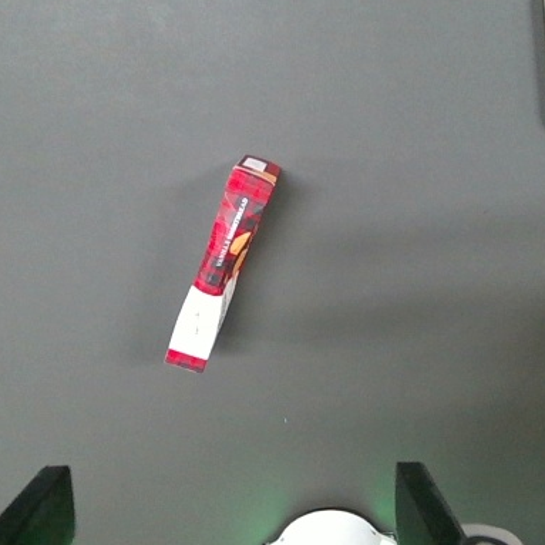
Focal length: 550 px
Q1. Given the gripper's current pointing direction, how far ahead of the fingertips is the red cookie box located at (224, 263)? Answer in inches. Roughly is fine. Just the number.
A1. 15

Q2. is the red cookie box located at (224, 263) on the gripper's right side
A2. No.

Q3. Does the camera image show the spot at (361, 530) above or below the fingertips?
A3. Below.

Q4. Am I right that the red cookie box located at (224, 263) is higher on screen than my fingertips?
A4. Yes.

